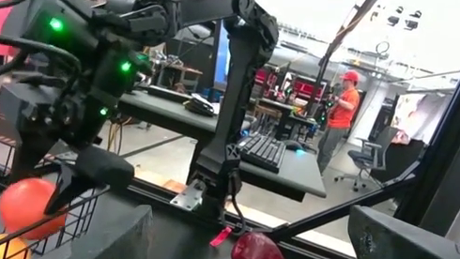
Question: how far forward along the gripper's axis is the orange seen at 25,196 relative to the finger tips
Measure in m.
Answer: 0.218m along the approach axis.

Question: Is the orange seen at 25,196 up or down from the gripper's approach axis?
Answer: The gripper should go down.

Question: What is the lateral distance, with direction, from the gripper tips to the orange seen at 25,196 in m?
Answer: About 0.242m to the left.

